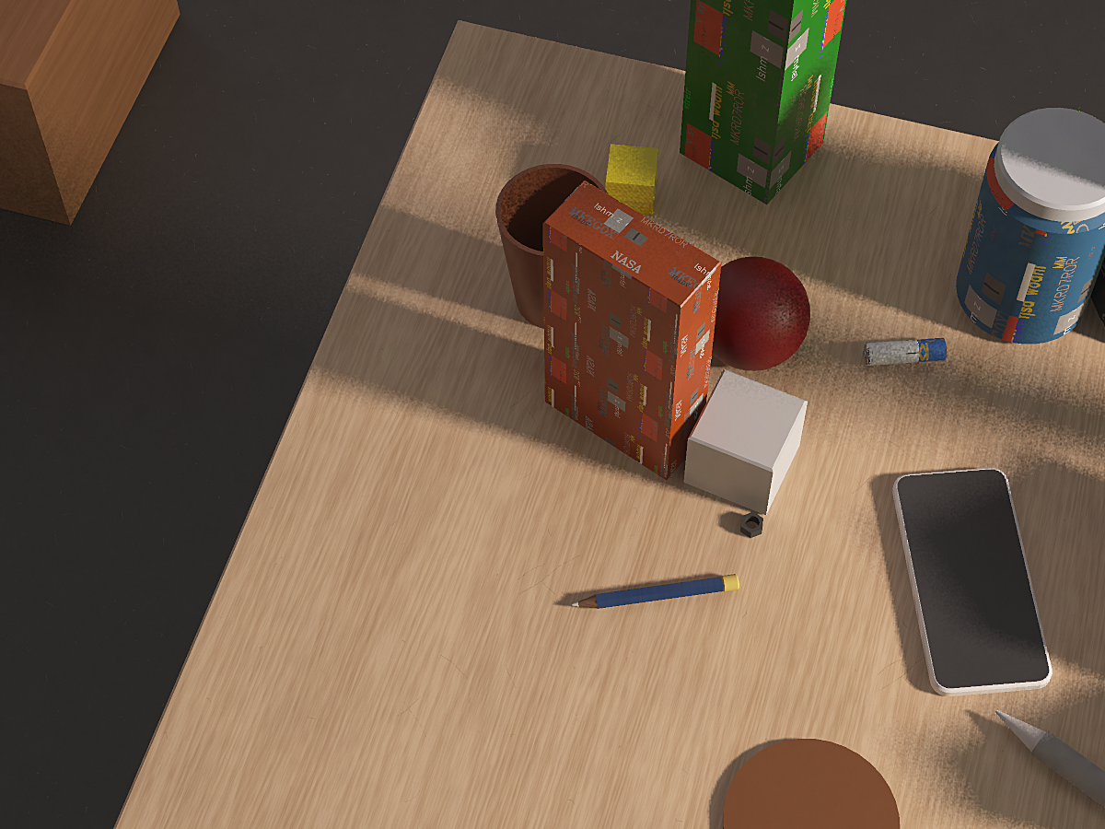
Checking: how far is point column 386, row 33 from my camera right now?
(1) 36.7 ft
(2) 8.8 ft
(3) 18.0 ft
2
Give me the depth of the pencil at column 661, row 592.
(1) 19.7 ft
(2) 4.1 ft
(3) 9.0 ft
2
Can you measure the phone at column 971, row 582 to the pencil at column 661, row 592?
0.6 ft
Judging by depth only, is point column 889, row 803 nearer to the viewer than point column 227, row 5?
(1) No
(2) Yes
2
Please report the distance between the lens and the phone at column 971, row 582.
(1) 7.8 ft
(2) 4.1 ft
2
I want to know how far the ball at column 759, row 314 is from the box at column 626, row 326.
(1) 1.1 ft
(2) 0.4 ft
(3) 0.7 ft
2
Tell me the distance between the camera and the box at column 626, row 326.
(1) 2.3 ft
(2) 0.8 ft
(3) 3.9 ft
(4) 1.3 ft
3
Point column 881, row 63 is it farther from camera than point column 533, row 560?
(1) Yes
(2) No
1
